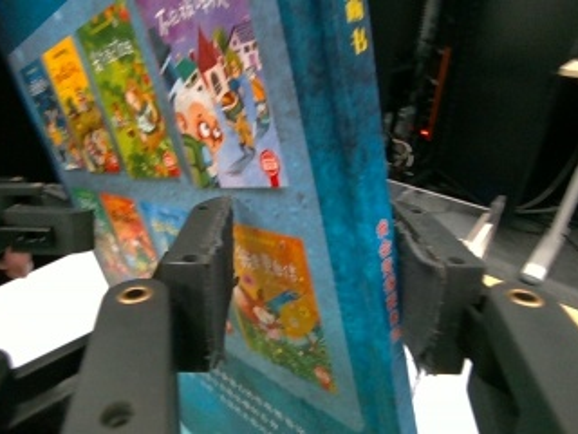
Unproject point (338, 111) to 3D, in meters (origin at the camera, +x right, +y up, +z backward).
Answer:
(0.009, 0.020, -0.075)

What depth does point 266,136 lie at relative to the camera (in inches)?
3.51

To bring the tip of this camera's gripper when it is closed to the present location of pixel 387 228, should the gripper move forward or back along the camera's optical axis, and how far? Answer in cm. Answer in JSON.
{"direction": "back", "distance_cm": 2.6}

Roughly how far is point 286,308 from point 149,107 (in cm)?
8.6

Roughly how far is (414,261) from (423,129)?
82.26 inches

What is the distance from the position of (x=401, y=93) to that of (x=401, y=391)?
1.942 meters

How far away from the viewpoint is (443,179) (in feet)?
6.830

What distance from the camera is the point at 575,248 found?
1.693m

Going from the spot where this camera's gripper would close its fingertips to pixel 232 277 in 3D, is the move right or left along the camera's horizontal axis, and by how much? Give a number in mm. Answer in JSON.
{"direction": "left", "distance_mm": 18}

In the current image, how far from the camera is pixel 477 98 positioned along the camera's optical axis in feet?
5.672

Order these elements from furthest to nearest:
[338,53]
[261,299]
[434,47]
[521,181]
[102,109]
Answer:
1. [434,47]
2. [521,181]
3. [102,109]
4. [261,299]
5. [338,53]

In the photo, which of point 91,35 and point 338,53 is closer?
point 338,53

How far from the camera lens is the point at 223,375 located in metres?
0.193

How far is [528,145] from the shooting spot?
4.786 feet

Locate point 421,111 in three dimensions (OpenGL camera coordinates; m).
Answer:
(0.660, 0.528, -1.980)

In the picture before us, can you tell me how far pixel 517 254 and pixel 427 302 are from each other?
182.7cm

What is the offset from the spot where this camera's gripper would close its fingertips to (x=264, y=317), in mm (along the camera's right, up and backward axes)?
(-13, -28, -24)

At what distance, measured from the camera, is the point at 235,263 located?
13.3 centimetres

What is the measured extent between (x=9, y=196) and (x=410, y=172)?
1.942 m

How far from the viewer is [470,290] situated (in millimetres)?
75

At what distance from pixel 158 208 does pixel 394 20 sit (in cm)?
147.9

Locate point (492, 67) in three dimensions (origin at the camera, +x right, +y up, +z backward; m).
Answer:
(0.832, 0.612, -1.633)

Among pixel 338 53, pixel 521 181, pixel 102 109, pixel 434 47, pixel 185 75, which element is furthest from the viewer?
pixel 434 47

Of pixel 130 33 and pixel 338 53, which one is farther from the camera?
pixel 130 33

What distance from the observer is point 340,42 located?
71mm

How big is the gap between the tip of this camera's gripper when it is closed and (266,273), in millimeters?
17
